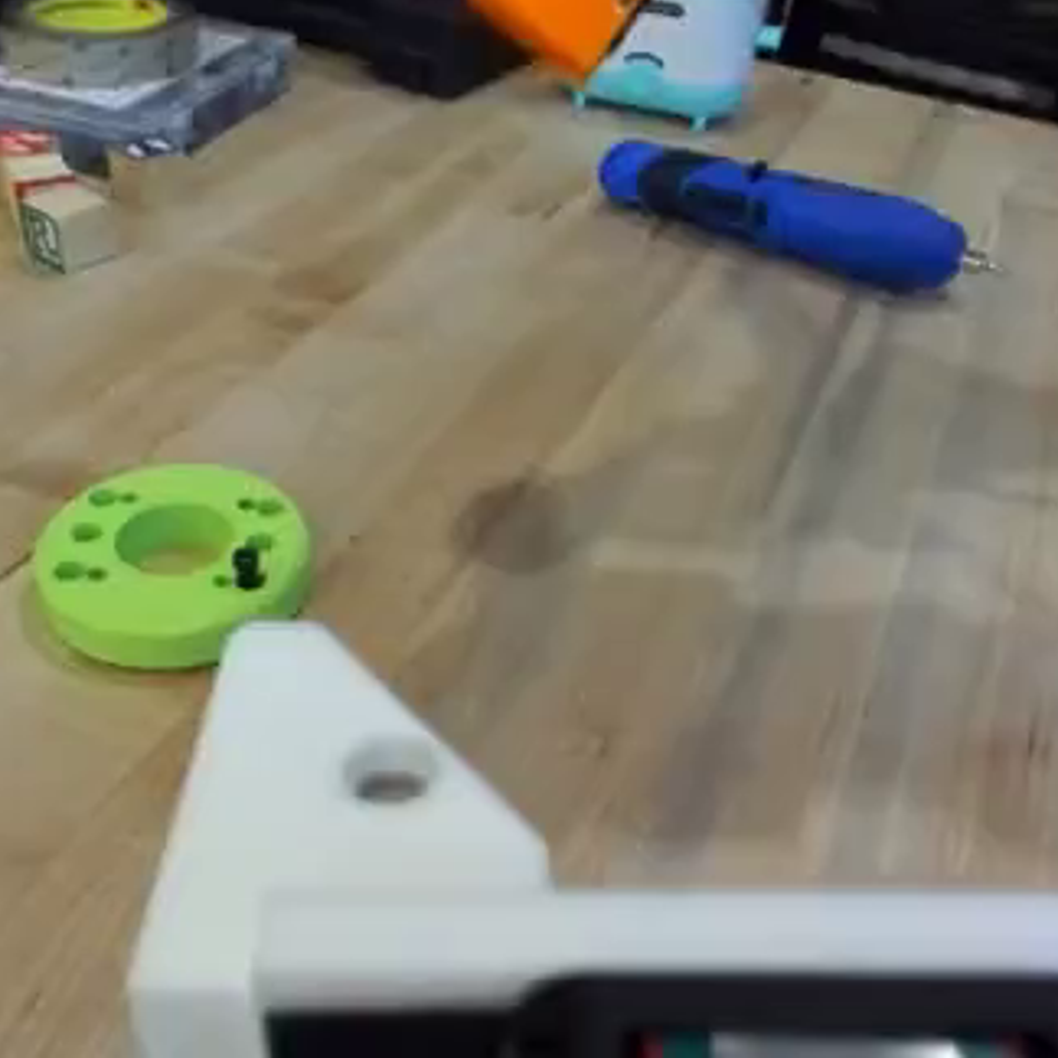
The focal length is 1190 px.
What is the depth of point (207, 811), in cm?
13.0
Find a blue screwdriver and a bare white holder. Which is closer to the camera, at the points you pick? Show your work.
Blue screwdriver: at (785, 217), depth ~ 63.7 cm
Bare white holder: at (331, 814), depth ~ 12.9 cm
Compare the depths: 12.9 < 63.7
Answer: bare white holder
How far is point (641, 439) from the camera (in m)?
0.506
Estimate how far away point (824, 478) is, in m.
0.494
